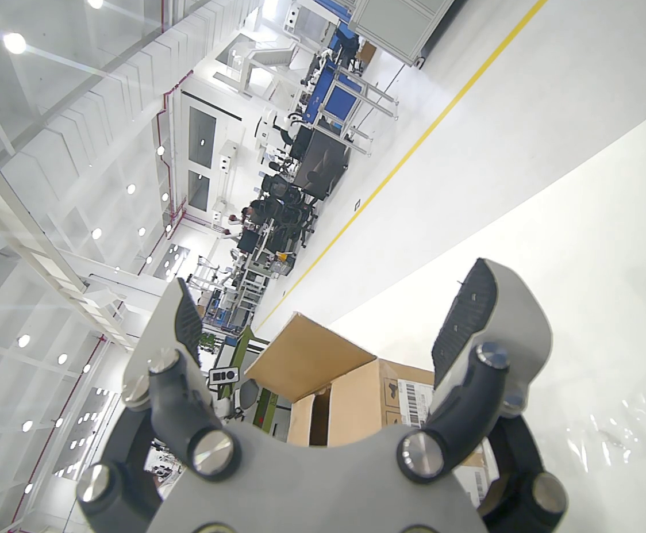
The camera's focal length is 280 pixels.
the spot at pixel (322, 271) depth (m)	3.39
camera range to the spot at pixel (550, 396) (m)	0.29
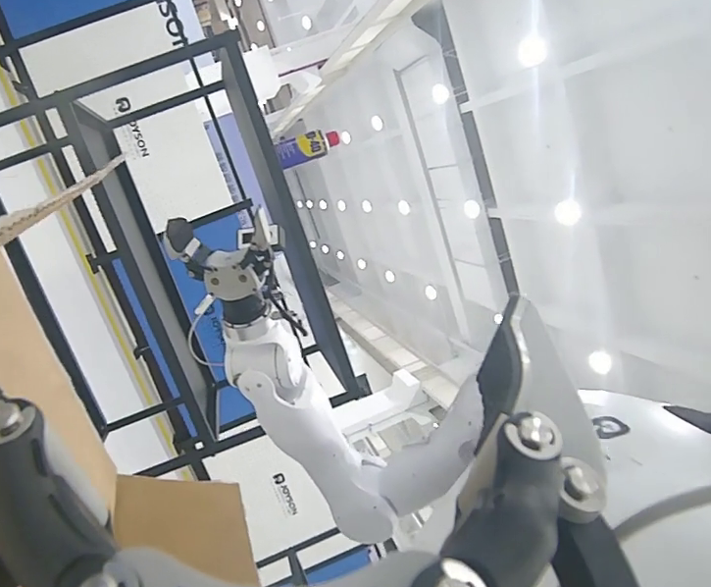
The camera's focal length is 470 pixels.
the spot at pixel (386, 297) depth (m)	7.08
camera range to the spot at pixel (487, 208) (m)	5.39
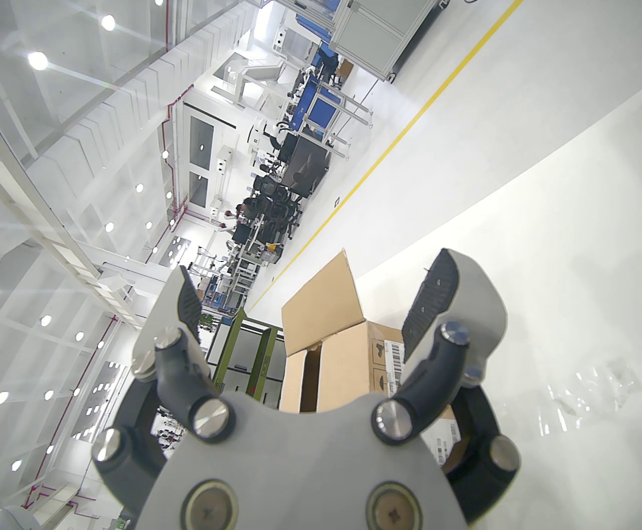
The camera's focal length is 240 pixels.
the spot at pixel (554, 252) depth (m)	0.28
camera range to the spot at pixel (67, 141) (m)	2.66
